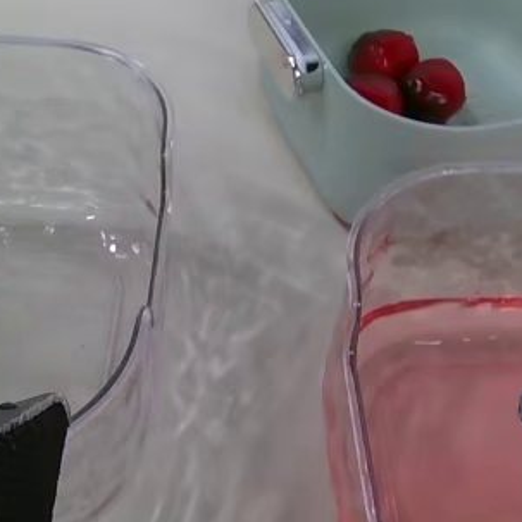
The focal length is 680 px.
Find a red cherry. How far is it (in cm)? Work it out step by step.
Pixel: (379, 52)
Edge pixels: (352, 49), (419, 57)
Apparent size = sqrt((419 - 352)^2 + (57 - 49)^2) = 67 px
Physical size ≈ 3.2 cm
Depth = focal length * physical size / apparent size = 680 * 3.2 / 67 = 32.5 cm
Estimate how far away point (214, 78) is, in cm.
32.0
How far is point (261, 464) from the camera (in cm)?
21.7
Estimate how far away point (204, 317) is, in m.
0.246
